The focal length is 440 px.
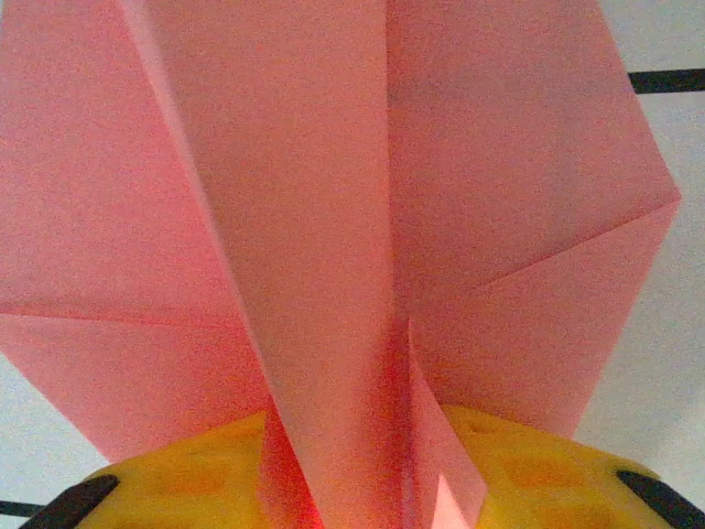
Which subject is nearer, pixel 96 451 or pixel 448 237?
pixel 448 237

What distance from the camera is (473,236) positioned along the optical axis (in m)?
0.088

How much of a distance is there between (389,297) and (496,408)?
0.033 m

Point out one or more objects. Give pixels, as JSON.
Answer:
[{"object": "paper plane", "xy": [331, 220]}]

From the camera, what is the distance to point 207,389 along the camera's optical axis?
9.3cm

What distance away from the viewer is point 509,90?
8.3cm

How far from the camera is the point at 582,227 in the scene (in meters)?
0.086

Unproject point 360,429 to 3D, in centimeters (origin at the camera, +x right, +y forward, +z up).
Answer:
(0.2, 9.2, -3.4)

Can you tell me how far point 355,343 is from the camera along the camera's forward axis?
8.5cm

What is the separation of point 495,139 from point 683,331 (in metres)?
0.052

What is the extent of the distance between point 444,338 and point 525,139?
0.043 metres

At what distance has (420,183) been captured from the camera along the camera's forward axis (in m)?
0.087

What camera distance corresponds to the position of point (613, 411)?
0.088 metres

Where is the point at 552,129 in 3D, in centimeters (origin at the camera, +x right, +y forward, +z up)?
(3.9, 8.3, 2.7)

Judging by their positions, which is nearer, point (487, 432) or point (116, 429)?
point (487, 432)

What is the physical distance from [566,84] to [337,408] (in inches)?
3.00

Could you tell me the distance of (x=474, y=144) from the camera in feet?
0.278
